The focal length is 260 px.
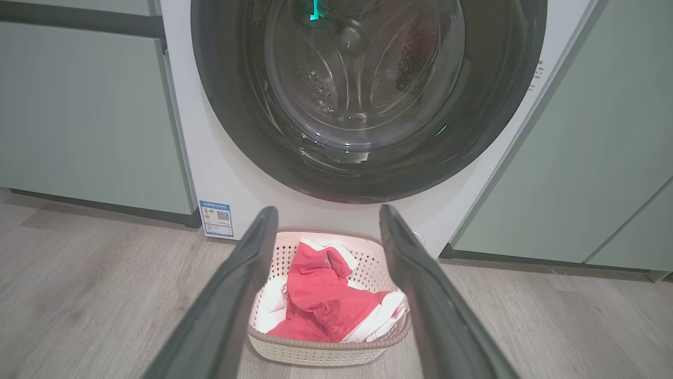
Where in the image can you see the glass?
(363, 68)

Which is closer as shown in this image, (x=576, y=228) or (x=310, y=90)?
(x=310, y=90)

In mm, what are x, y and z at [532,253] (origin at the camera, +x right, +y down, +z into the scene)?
(543, 150, 698)

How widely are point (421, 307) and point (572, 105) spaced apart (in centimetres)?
58.2

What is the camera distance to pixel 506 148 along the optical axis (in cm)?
48.1

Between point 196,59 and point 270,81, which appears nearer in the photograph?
point 196,59

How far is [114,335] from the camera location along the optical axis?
48.2 centimetres

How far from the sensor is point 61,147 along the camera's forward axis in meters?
0.523

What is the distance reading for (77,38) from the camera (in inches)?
15.53

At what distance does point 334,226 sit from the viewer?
24.28 inches

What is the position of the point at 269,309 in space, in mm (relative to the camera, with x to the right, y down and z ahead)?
(-144, 237, 553)

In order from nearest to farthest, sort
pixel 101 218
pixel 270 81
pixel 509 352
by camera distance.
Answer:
pixel 270 81
pixel 509 352
pixel 101 218

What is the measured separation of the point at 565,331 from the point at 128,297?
1.065 meters

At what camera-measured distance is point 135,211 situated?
0.662 metres

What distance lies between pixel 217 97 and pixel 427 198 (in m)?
0.446

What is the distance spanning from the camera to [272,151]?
463 millimetres

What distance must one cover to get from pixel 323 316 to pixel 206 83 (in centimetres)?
43.1

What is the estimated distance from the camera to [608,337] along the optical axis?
0.639 metres
